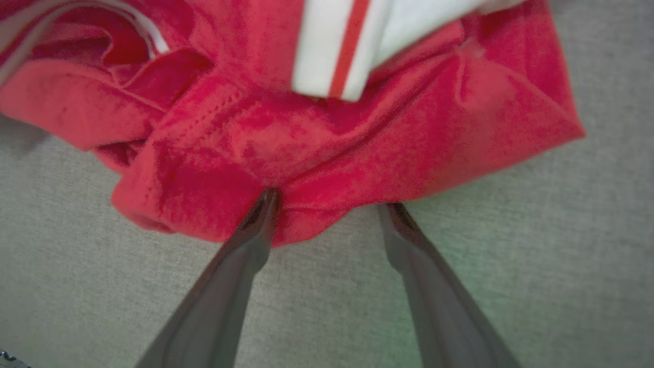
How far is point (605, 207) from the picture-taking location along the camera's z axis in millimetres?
78

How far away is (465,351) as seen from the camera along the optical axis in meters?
0.054

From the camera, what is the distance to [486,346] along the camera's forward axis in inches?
2.12

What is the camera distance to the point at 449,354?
0.055 metres

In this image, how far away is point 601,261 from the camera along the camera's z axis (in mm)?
78
